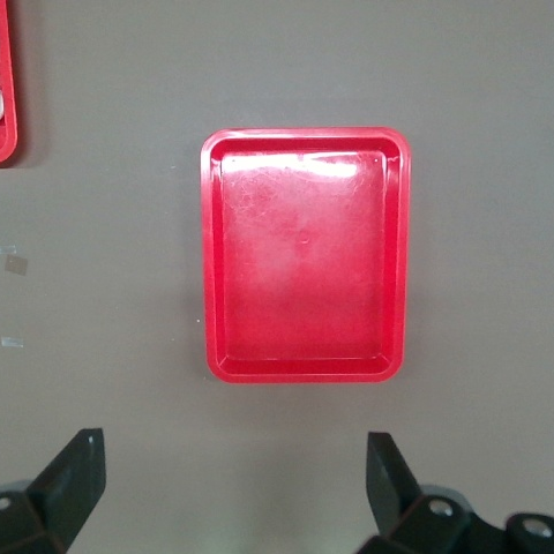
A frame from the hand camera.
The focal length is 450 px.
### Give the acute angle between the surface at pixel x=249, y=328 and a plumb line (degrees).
Approximately 90°.

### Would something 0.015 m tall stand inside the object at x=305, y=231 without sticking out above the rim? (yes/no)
Yes.

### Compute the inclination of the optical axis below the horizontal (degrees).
Approximately 81°.

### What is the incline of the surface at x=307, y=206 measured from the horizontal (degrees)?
Approximately 0°.

